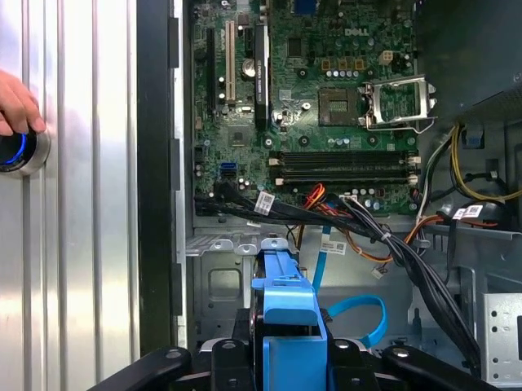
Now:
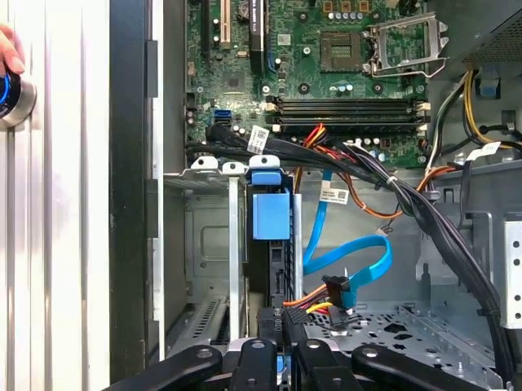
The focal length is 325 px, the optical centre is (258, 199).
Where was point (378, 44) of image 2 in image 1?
[373, 100]
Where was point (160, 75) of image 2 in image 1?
[181, 169]
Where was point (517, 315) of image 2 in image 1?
[495, 375]
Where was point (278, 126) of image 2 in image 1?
[281, 180]
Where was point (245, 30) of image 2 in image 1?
[249, 87]
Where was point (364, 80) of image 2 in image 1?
[359, 132]
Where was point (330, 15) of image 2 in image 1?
[328, 73]
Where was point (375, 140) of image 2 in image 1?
[370, 190]
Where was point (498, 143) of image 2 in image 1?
[481, 206]
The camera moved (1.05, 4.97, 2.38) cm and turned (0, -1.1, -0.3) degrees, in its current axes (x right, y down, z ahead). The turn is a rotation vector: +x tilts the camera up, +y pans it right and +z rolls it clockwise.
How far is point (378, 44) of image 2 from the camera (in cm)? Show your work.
Match in image 1: (373, 100)
Lens distortion: small
Corrected for the turn = (373, 100) rotated by (0, 1.1, 0.3) degrees = (381, 100)
Parallax in y = 100 - 44 = 56 px
Pixels from centre = 100 - 199 = -99 px
Depth = (focal length * move down - pixels from centre * move ahead) / parallax = (325 * 4.97 - (-99) * 2.38) / 56 = (1615.25 - (-235.62)) / 56 = 1850.87 / 56 = 33.1 cm
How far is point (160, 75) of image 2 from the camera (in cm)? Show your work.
Match in image 1: (181, 169)
Lens distortion: small
Corrected for the turn = (181, 169) rotated by (0, 1.1, 0.3) degrees = (188, 169)
Parallax in y = 169 - 75 = 94 px
Pixels from centre = 169 - 199 = -30 px
Depth = (focal length * move down - pixels from centre * move ahead) / parallax = (325 * 4.97 - (-30) * 2.38) / 94 = (1615.25 - (-71.4)) / 94 = 1686.65 / 94 = 17.9 cm
